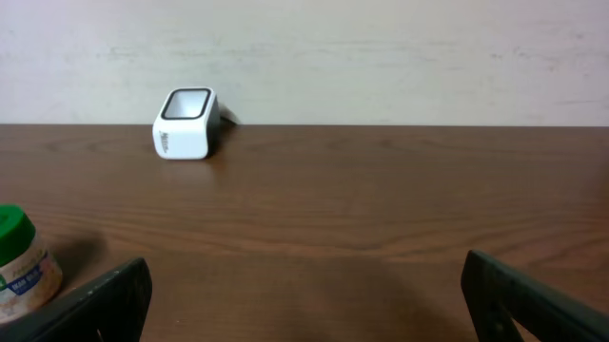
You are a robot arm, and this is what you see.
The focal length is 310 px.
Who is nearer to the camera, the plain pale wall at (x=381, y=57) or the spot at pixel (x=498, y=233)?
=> The spot at pixel (x=498, y=233).
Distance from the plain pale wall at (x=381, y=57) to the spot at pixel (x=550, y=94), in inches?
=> Roughly 12.0 inches.
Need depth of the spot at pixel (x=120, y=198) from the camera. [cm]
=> Roughly 41.9 centimeters.
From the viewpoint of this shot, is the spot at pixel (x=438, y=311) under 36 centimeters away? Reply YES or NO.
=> YES.
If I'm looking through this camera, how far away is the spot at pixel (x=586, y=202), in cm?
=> Roughly 37.7 centimeters.
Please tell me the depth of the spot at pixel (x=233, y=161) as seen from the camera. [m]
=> Roughly 0.494 meters.
